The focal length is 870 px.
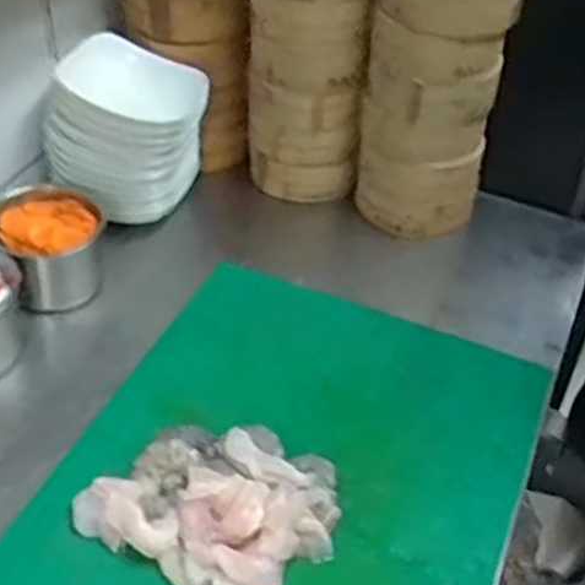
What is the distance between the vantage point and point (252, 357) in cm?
90.7

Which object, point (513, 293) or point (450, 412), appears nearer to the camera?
point (450, 412)

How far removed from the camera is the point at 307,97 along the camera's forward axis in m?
1.068

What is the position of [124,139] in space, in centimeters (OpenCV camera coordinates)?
(-19.3, -17.7, 100.1)

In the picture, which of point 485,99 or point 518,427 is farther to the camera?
point 485,99

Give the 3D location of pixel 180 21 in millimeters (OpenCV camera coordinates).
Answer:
(-137, -334, 1061)

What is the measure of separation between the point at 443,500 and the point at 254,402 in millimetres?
207

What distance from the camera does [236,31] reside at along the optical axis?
40.98 inches

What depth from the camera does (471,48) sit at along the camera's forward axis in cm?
97.4

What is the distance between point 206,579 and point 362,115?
0.591 metres

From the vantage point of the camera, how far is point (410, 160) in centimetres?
106.7

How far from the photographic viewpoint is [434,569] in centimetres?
75.8

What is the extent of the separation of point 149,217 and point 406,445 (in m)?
0.441

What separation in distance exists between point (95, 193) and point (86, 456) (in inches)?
15.09

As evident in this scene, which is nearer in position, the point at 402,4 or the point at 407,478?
the point at 407,478

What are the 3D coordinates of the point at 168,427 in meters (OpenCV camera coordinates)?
(-0.120, 0.131, 0.853)

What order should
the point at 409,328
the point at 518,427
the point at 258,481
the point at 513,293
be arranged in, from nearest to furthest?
the point at 258,481
the point at 518,427
the point at 409,328
the point at 513,293

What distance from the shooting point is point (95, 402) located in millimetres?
869

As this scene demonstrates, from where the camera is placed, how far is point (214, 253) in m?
1.173

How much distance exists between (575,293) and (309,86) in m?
0.439

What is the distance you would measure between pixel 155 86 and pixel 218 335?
1.143 ft

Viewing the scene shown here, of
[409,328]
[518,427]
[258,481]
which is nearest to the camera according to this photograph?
[258,481]

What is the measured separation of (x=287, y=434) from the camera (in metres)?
0.852
